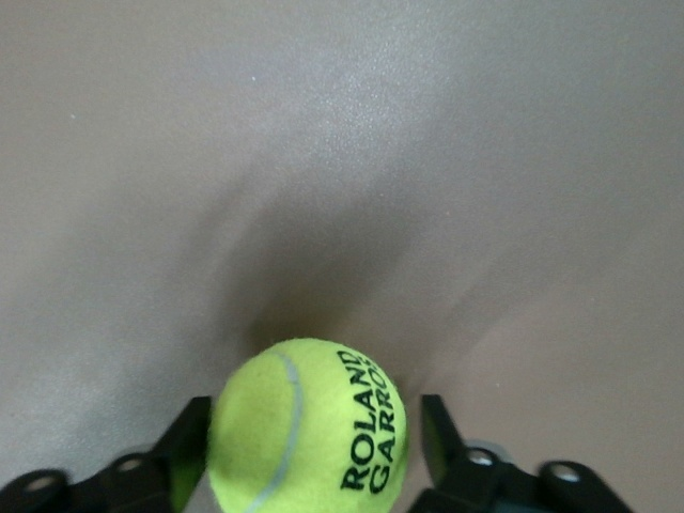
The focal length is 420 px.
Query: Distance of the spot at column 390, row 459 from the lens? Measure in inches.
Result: 4.8in.
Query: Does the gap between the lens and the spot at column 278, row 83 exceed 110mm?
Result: Yes.
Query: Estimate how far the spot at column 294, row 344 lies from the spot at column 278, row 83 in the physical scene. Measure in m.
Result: 0.095m.
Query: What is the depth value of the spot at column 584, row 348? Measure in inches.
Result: 7.3in.
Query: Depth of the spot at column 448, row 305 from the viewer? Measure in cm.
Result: 17.5cm.
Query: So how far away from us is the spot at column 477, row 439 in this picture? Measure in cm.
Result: 18.7cm.
